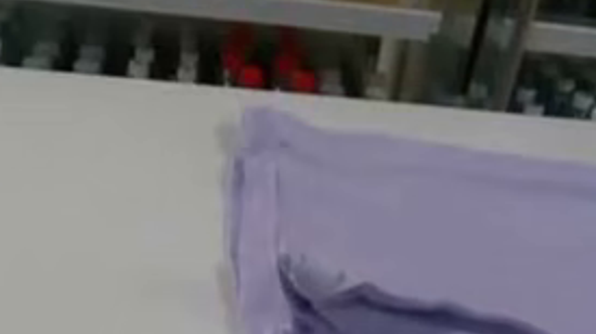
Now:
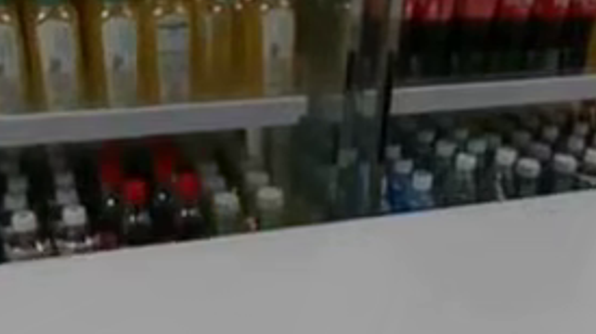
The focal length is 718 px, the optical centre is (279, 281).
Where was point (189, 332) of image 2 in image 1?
[227, 158]
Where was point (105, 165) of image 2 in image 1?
[229, 51]
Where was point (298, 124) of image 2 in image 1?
[428, 42]
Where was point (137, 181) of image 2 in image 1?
[256, 69]
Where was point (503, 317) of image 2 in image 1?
[550, 214]
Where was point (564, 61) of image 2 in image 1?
out of view
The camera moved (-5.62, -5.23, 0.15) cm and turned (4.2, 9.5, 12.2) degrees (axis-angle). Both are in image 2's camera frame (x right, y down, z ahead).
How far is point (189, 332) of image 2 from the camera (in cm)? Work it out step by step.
Same point in image 1: (227, 158)
Lens distortion: small
With the camera's turn undone = (227, 158) rotated by (-4.2, -9.5, -12.2) degrees = (87, 235)
Shift in x = 87 − 189 = -102 px
Pixels from centre = 87 − 279 = -192 px
Depth = (focal length × move right − pixels from centre × move ahead) ÷ shift = (718 × (-5.62) − (-192) × 0.15) ÷ (-102) = (-4035.16 − (-28.8)) ÷ (-102) = -4006.36 ÷ (-102) = 39.3 cm
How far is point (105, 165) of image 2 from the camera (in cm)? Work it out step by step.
Same point in image 1: (229, 51)
Lens distortion: small
With the camera's turn undone = (229, 51) rotated by (-4.2, -9.5, -12.2) degrees = (67, 130)
Shift in x = 67 − 105 = -38 px
Pixels from centre = 67 − 279 = -212 px
Depth = (focal length × move right − pixels from centre × move ahead) ÷ shift = (718 × (-5.62) − (-212) × 0.15) ÷ (-38) = (-4035.16 − (-31.8)) ÷ (-38) = -4003.36 ÷ (-38) = 105.4 cm
